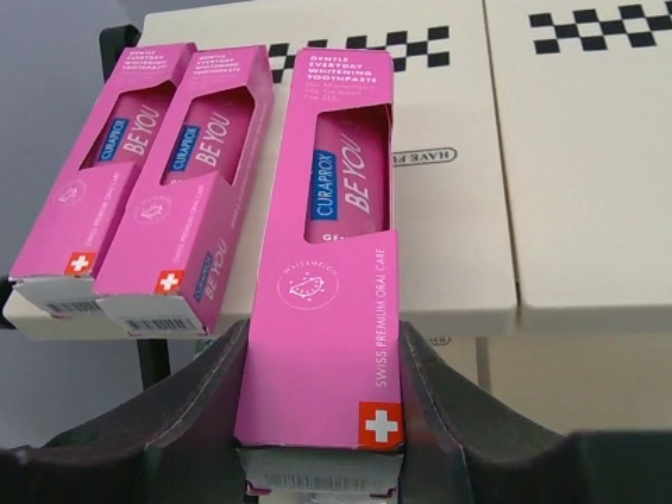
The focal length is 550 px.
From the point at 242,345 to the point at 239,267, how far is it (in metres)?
0.121

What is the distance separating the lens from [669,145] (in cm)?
24.0

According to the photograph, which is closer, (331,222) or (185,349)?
(331,222)

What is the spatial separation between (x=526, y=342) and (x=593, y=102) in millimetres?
206

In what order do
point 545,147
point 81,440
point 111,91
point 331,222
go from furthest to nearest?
point 111,91 > point 545,147 > point 331,222 > point 81,440

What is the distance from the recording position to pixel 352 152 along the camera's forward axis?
18.4 centimetres

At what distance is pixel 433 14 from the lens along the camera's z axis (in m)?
0.329

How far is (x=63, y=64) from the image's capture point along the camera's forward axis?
456 mm

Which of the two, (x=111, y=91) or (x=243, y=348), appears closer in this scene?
(x=243, y=348)

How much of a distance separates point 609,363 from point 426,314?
0.247 m

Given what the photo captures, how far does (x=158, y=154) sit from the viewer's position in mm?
249

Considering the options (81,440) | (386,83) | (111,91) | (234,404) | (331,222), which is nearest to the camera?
(81,440)

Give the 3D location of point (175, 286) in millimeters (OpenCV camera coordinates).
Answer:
(-58, 13, 198)

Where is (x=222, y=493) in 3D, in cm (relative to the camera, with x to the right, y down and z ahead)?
(-2.0, 4.3, 9.8)

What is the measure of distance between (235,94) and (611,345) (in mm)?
319

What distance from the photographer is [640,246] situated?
212mm

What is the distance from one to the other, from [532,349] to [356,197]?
0.288 metres

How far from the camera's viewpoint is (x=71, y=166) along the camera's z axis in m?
0.251

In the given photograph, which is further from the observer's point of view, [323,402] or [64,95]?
[64,95]

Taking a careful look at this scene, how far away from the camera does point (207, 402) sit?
0.091 metres

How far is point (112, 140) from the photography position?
0.871 ft

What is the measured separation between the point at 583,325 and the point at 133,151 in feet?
0.704

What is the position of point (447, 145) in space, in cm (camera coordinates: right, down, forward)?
(5.4, -5.1, 26.5)
